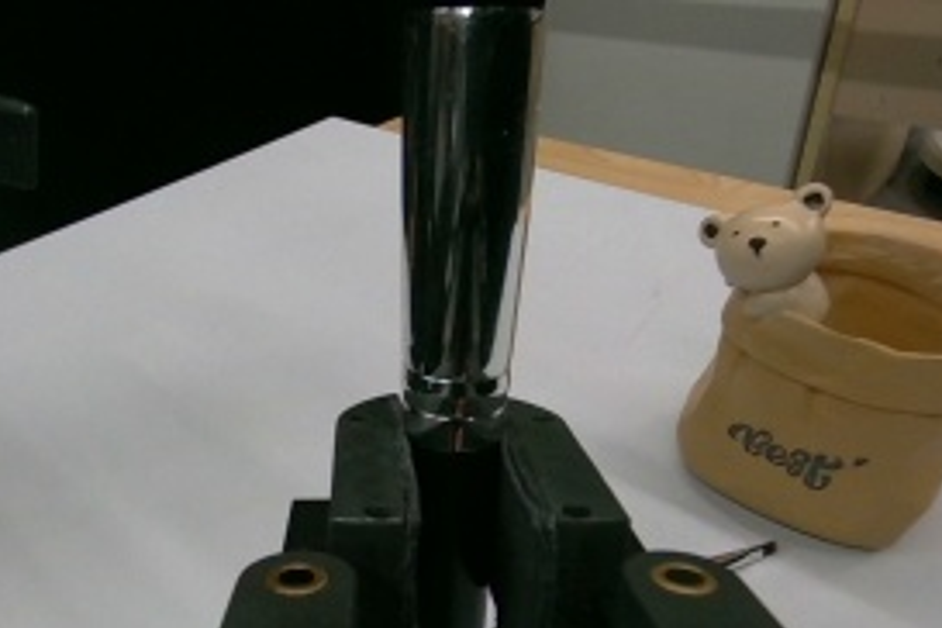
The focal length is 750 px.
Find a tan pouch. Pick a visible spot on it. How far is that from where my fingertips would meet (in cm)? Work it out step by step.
Where the fingertips would meet: at (437, 457), depth ≈ 11.2 cm
Tan pouch: at (840, 405), depth ≈ 21.0 cm
Forward = object depth − fingertip depth = 21.0 − 11.2 = 9.8 cm
Right of the fingertips ≈ 12.1 cm
Down from the fingertips ≈ -0.9 cm
Distance = √(forward² + right² + down²) = √(9.8² + 12.1² + (-0.9)²) = 15.6 cm
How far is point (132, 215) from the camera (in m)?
0.513
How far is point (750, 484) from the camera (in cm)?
24.4
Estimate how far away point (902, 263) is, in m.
0.238
